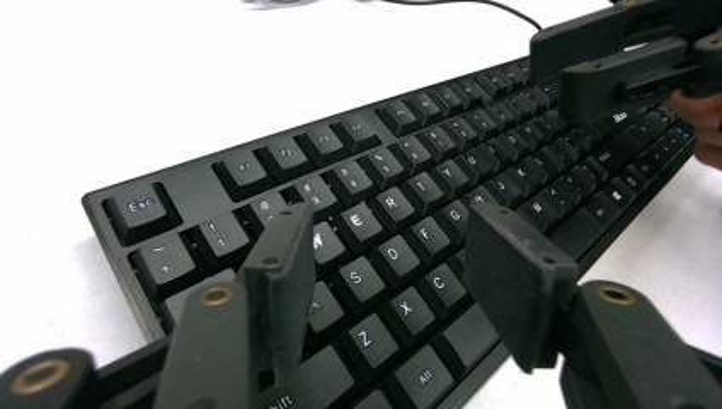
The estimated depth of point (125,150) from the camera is 15.6 cm.
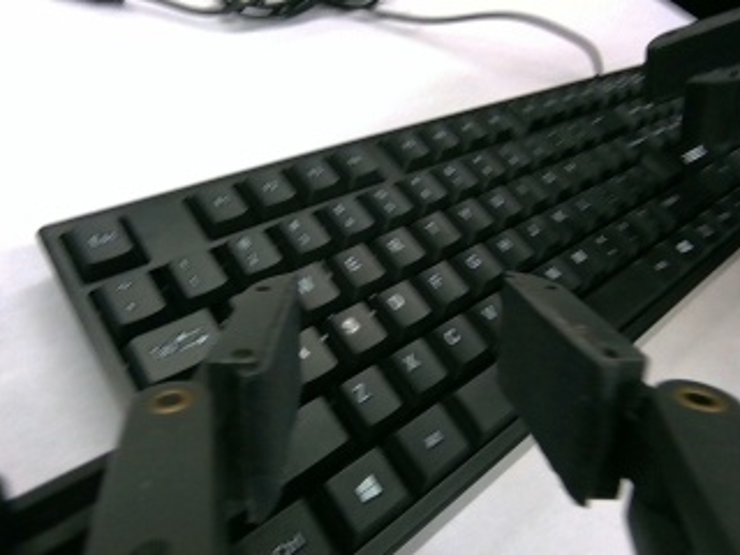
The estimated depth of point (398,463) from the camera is 13.6 cm.
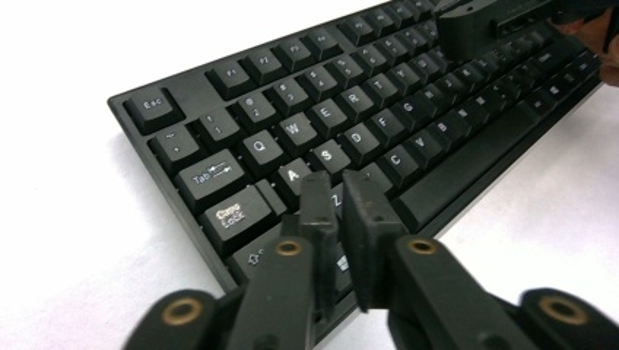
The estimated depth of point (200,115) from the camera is 13.5 cm.
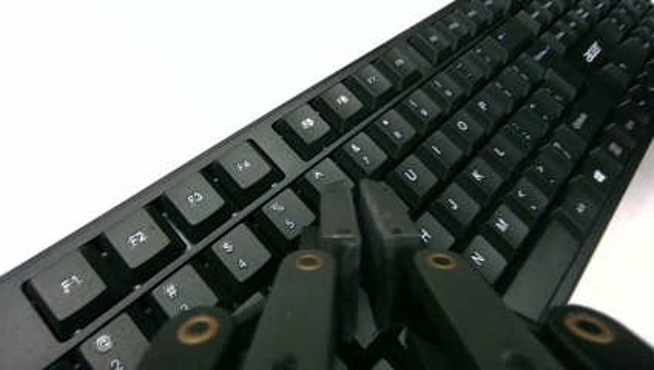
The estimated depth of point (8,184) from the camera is 11.4 cm.
